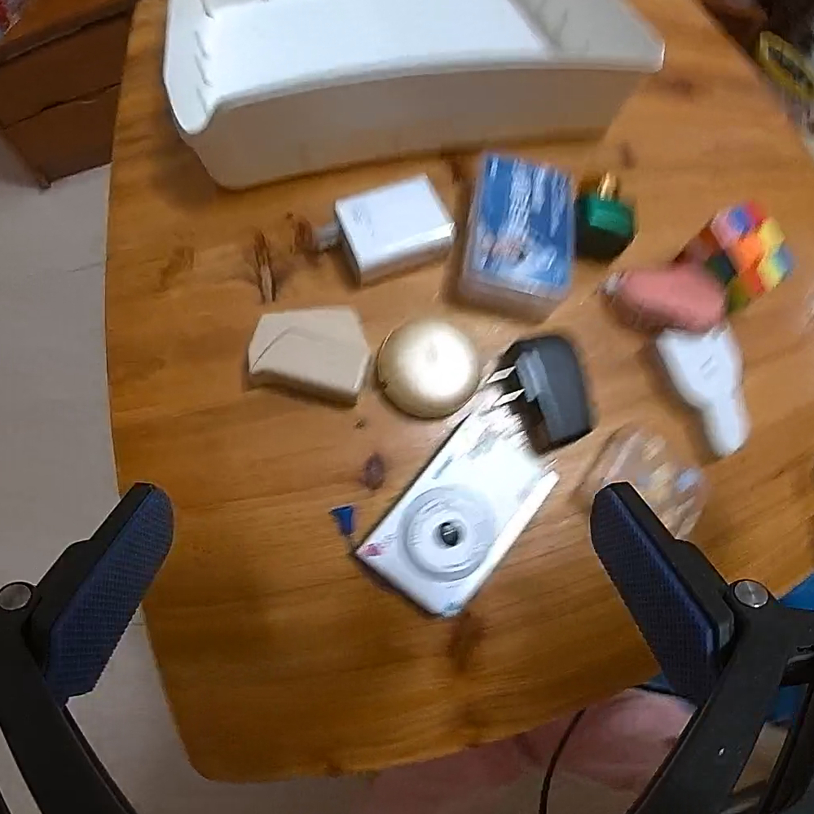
Q1. Estimate the gold round compact's real width, not how big it looks in the image.
A1. 0.050 m

Q2. The blue-lidded case — depth?
A2. 0.247 m

Q3. Depth estimate for the gold round compact, please.
A3. 0.245 m

